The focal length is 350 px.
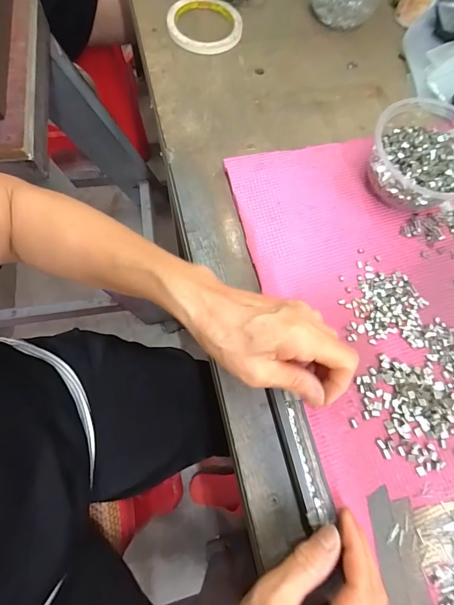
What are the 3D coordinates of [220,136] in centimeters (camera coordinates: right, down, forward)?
(-0.8, -19.6, 39.2)

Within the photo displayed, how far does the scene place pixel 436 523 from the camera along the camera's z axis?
0.29 metres

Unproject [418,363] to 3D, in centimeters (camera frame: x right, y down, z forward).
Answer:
(17.6, 5.5, 32.4)

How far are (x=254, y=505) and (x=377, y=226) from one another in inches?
11.45

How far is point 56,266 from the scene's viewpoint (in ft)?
0.97

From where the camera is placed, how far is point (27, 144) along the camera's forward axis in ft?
1.38

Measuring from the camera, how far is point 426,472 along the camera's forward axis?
0.30m

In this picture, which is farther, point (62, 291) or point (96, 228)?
point (62, 291)

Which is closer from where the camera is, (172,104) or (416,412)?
(416,412)

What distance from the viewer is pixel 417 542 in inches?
11.32

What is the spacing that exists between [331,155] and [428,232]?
13.4cm

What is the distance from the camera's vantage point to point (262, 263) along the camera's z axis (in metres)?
0.35

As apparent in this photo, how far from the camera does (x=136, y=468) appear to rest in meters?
0.52

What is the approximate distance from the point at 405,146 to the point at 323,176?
0.279ft

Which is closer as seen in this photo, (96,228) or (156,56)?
(96,228)

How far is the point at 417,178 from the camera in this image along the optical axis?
0.33 meters

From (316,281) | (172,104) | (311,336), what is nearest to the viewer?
(311,336)

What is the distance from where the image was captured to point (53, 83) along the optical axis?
588mm

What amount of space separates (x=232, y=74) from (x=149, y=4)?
0.491 ft

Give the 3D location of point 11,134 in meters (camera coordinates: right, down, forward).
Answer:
(-0.264, -0.207, 0.412)

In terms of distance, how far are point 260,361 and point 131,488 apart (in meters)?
0.38

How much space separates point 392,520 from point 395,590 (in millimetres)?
44

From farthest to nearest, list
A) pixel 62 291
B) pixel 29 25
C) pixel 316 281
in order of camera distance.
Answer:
pixel 62 291
pixel 29 25
pixel 316 281
